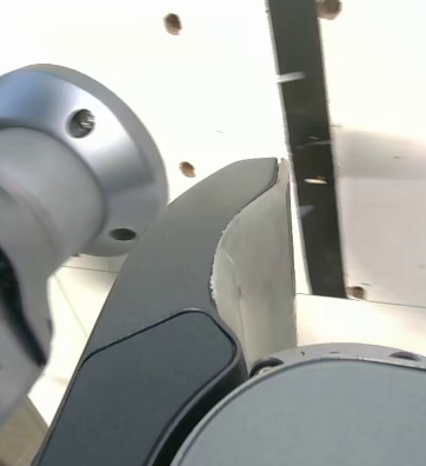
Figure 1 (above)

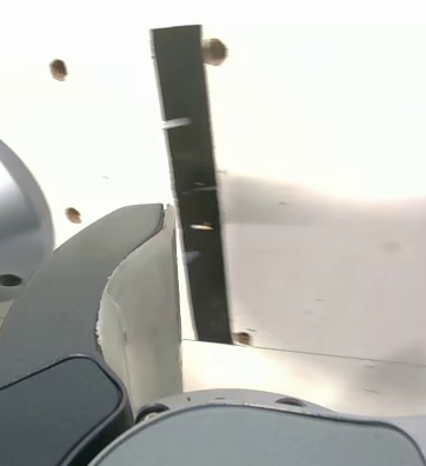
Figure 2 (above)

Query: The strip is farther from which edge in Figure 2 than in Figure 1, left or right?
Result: Right.
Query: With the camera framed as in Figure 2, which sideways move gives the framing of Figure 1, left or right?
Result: Left.
